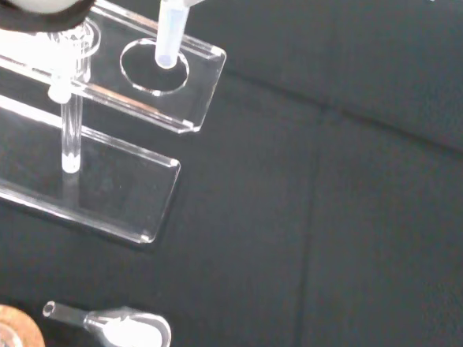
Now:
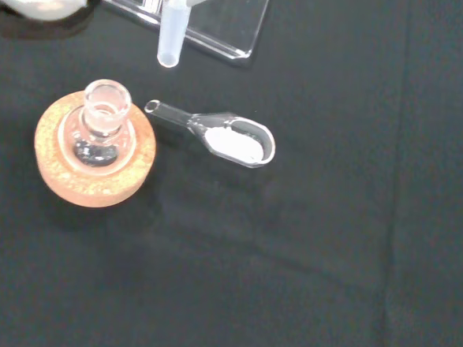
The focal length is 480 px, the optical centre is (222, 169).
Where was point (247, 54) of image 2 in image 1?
[151, 239]
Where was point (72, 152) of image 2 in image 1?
out of view
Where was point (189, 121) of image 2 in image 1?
[86, 320]
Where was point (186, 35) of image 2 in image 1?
[93, 226]
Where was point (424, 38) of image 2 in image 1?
[329, 198]
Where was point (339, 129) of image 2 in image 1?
[242, 304]
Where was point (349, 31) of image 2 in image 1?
[255, 201]
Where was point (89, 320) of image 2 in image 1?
out of view
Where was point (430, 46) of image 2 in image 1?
[334, 205]
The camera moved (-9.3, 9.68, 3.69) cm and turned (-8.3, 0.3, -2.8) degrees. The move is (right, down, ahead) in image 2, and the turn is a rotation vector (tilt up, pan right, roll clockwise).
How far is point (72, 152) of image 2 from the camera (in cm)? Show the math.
In image 1: out of view, so can't triangulate
Estimated depth ≈ 31.9 cm
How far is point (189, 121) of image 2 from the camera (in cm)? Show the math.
In image 1: (86, 320)
Lens distortion: small
Corrected for the turn = (86, 320) rotated by (8.3, -0.3, 2.8) degrees = (82, 240)
Parallax in y = 240 − 121 = 119 px
Pixels from centre = 240 − 169 = 71 px
Depth = (focal length × move down − pixels from centre × move ahead) / parallax = (480 × 9.68 − 71 × 3.69) / 119 = (4646.4 − 261.99) / 119 = 4384.41 / 119 = 36.8 cm
